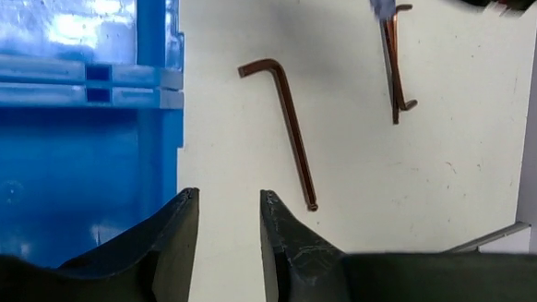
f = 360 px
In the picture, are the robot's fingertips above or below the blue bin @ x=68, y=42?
In the picture, the robot's fingertips are below the blue bin @ x=68, y=42.
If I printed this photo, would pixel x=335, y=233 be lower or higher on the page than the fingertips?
Pixel x=335, y=233 is lower in the photo.
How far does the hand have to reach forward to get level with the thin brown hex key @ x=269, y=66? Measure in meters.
The along-axis distance from the fingertips to the thin brown hex key @ x=269, y=66 works out to 0.213 meters.
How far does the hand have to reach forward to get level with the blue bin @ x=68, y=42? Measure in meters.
The along-axis distance from the fingertips to the blue bin @ x=68, y=42 works out to 0.153 meters.
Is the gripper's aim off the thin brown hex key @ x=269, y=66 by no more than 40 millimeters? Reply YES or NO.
NO
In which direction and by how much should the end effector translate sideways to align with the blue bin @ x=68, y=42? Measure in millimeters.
Taken left-right from the claw, the blue bin @ x=68, y=42 is located 124 millimeters left.
